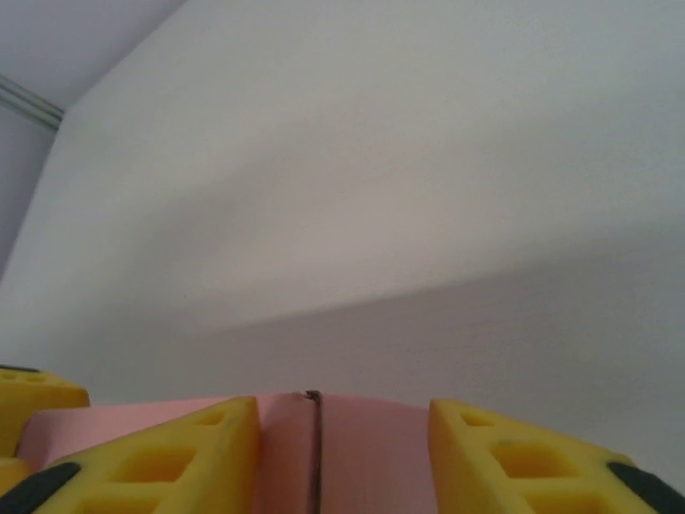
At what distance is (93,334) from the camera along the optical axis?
14.95 inches

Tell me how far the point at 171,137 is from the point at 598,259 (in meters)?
0.404

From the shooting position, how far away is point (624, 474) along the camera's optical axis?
0.061 meters

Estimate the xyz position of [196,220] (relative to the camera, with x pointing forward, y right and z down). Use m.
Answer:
(0.343, -0.122, -0.030)

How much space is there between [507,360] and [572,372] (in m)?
0.023

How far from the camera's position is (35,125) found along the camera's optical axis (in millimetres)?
753

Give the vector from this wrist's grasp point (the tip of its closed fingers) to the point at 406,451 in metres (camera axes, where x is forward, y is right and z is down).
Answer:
(0.010, 0.014, 0.013)

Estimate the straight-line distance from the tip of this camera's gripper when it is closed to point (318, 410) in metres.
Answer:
0.007

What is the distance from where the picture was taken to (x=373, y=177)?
243mm

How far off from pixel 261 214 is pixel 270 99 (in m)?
0.110

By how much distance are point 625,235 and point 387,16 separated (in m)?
0.219

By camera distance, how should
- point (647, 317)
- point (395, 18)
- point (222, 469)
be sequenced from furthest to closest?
point (395, 18) → point (647, 317) → point (222, 469)

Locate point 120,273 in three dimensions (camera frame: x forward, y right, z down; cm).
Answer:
(39.1, -21.1, 1.6)

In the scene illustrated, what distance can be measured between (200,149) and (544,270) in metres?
0.318

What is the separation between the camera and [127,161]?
478 millimetres

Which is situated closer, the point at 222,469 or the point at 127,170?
the point at 222,469

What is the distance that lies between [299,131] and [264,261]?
100 mm

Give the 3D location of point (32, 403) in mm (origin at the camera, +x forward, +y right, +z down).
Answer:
(206, -155, 73)

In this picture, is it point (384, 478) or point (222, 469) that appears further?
point (384, 478)

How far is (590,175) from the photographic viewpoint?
0.171 m

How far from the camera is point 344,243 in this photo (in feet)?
0.781

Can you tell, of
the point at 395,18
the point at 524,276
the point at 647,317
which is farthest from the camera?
the point at 395,18

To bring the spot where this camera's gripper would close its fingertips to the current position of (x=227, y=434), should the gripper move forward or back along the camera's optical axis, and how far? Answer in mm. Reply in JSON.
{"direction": "back", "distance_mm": 20}

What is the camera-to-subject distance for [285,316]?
245 mm

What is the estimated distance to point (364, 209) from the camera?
238mm

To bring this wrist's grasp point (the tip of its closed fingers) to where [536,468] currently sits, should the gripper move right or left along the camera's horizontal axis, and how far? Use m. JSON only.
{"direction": "right", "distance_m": 0.033}
